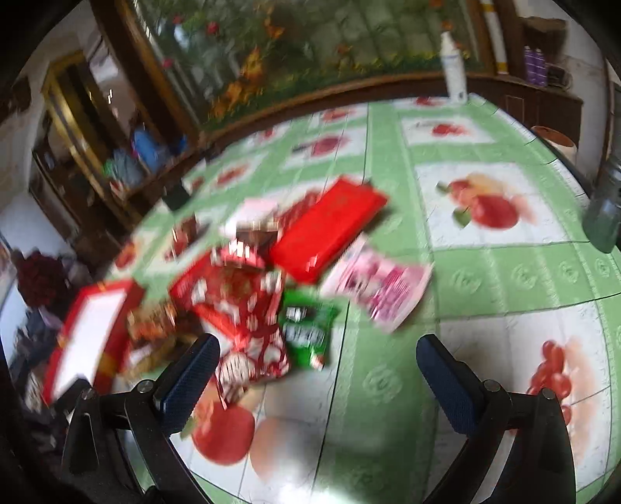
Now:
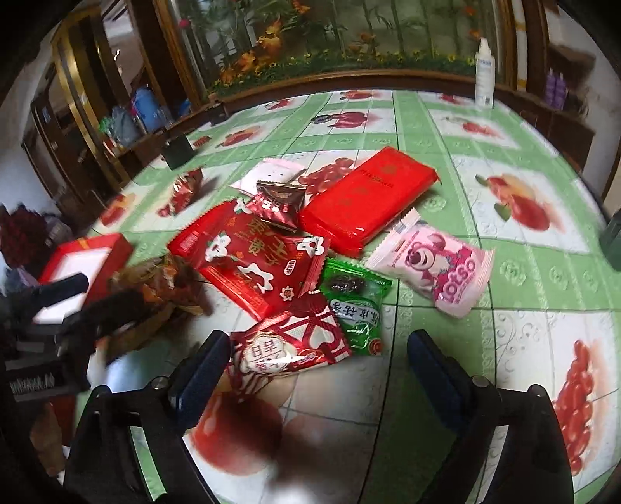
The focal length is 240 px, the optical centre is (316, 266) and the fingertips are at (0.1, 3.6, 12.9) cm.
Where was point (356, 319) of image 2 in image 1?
[301, 341]
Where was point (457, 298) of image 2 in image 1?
[391, 316]
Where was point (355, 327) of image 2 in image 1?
[301, 347]
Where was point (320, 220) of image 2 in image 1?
[283, 257]
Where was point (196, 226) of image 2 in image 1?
[188, 273]
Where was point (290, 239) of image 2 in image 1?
[254, 278]
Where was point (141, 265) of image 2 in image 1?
[150, 308]
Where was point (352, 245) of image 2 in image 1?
[307, 277]
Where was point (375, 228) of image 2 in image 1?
[328, 259]
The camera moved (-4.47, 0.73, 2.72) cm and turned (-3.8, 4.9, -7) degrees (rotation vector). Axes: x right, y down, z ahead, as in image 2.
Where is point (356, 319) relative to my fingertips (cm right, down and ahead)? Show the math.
Match in image 1: (301, 341)
Lens distortion: small
Without the rotation = (301, 341) rotated by (3.8, -4.9, 7) degrees = (273, 321)
Disparity in x = 273 − 356 = -83 px
Pixels from centre = 273 − 316 = -43 px
Depth = (focal length × move right − pixels from centre × move ahead) / disparity = (240 × (-4.47) − (-43) × 2.72) / (-83) = (-1072.8 − (-116.96)) / (-83) = -955.84 / (-83) = 11.5 cm
Right of the camera = (x − centre x) × depth / focal length = (356 − 316) × 11.5 / 240 = 1.9 cm
Down from the camera = (y − centre y) × depth / focal length = (319 − 266) × 11.5 / 240 = 2.5 cm
Offset = (right, down, depth) − fingertips = (1.9, 2.5, 11.5) − (0.1, 3.6, 12.9) = (1.8, -1.1, -1.4) cm
Between the fingers? maybe
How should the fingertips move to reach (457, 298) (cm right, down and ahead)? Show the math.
Match in image 1: (391, 316)
Lens distortion: too large to triangulate
Depth by eye ≈ 11.0 cm
Right of the camera ≈ 7.4 cm
Down from the camera ≈ 1.7 cm
Offset = (right, down, depth) − fingertips = (7.4, 1.7, 11.0) − (0.1, 3.6, 12.9) = (7.3, -1.9, -1.9) cm
Between the fingers? no
